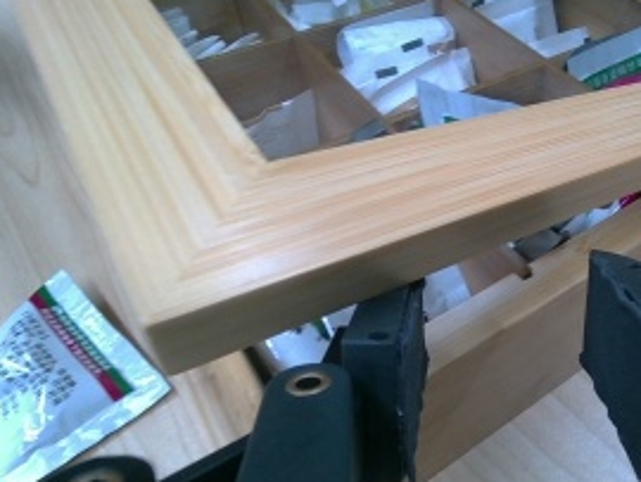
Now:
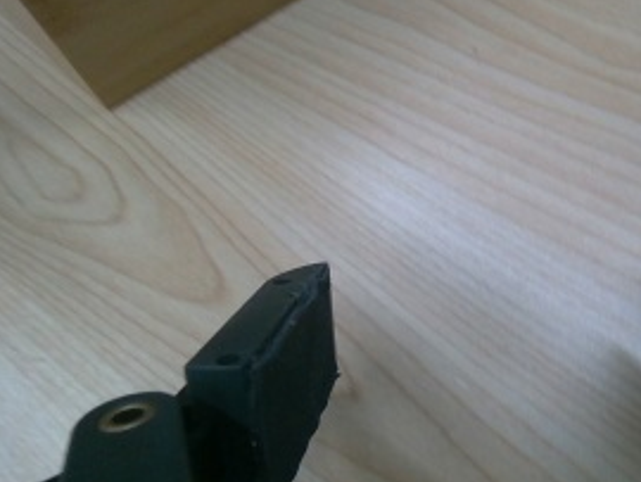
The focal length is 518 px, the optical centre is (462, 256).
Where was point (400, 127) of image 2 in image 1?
out of view
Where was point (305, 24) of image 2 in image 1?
[495, 471]
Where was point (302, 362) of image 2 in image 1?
on the gripper
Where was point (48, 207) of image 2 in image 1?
out of view
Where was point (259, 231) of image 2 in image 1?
out of view
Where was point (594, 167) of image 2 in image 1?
out of view
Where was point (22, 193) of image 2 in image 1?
out of view
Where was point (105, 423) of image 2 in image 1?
on the gripper
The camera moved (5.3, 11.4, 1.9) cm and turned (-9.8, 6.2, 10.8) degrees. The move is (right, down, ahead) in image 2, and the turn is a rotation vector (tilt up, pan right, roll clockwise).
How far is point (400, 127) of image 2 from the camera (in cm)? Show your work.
In image 1: out of view, so can't triangulate
Estimated depth ≈ 14.4 cm
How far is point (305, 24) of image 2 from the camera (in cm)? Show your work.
In image 1: (495, 471)
Lens distortion: small
With the camera's turn undone = (495, 471) rotated by (9.8, -6.2, -10.8) degrees = (468, 369)
Shift in y = 369 - 24 = 345 px
Pixels from centre = 369 - 256 = 113 px
Depth = (focal length * move down - pixels from centre * move ahead) / shift = (518 * 11.4 - 113 * 1.9) / 345 = (5905.2 - 214.7) / 345 = 5690.5 / 345 = 16.5 cm
